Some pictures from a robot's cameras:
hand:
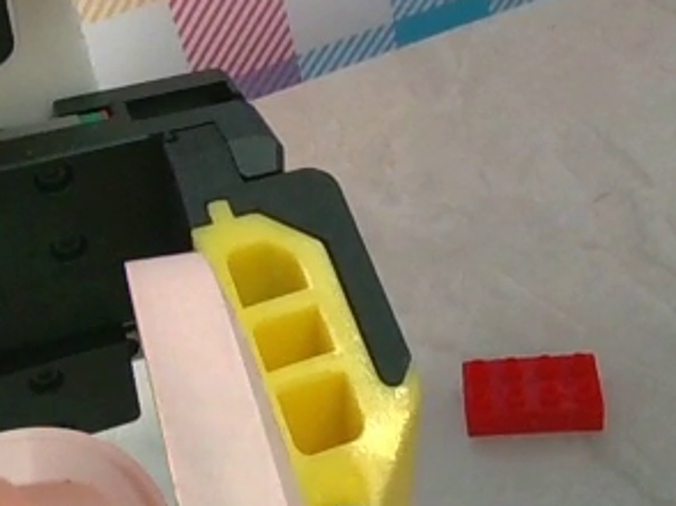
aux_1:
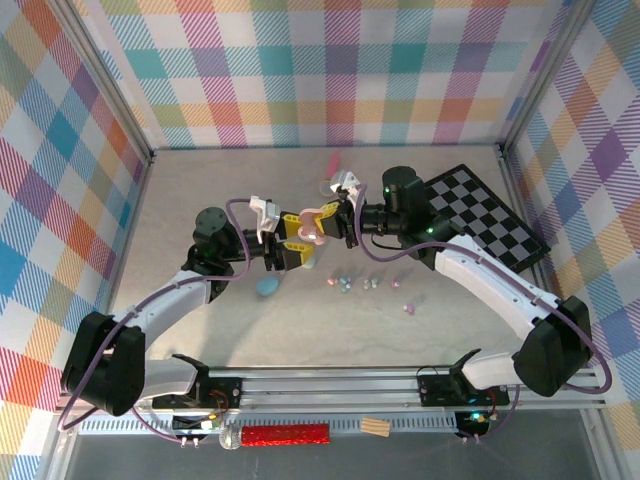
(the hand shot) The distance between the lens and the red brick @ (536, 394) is 425 millimeters.
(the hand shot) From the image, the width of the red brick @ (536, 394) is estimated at 38 millimeters.
